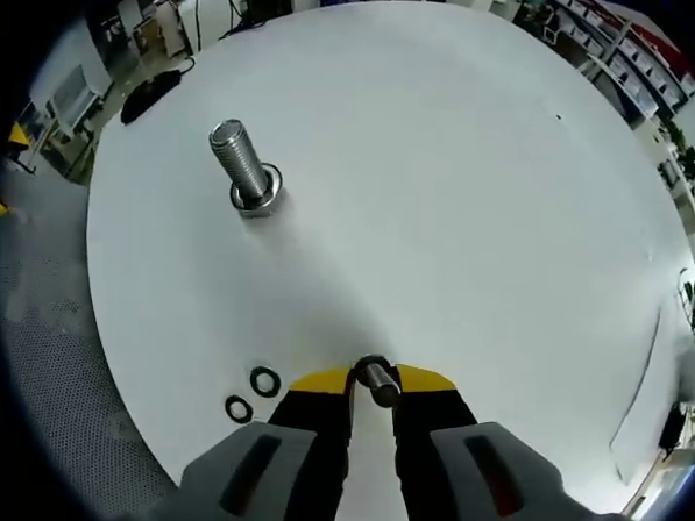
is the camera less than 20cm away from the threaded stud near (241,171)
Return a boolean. True
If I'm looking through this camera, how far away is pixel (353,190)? Around 15.8cm.
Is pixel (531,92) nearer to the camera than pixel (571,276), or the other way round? pixel (571,276)
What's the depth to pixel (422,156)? Maybe 16.7cm.
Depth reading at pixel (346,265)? 14.3cm, roughly.
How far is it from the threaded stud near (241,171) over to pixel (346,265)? roughly 8.0cm
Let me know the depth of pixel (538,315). The camera is 13.2cm from pixel (538,315).
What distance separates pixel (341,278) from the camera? It's roughly 14.1cm from the lens.
